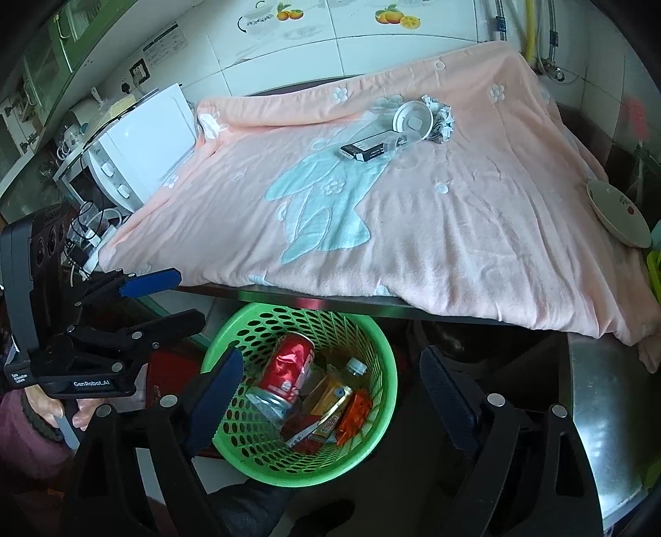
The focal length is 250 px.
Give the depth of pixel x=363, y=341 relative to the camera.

343 mm.

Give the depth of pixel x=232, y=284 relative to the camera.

303 mm.

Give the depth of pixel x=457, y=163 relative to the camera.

369 mm.

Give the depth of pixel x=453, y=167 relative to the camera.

365 mm.

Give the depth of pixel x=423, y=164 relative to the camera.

381 mm.

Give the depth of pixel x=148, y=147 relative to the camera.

437 mm.

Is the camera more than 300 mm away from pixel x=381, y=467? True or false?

True.

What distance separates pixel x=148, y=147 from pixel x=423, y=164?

613 mm.

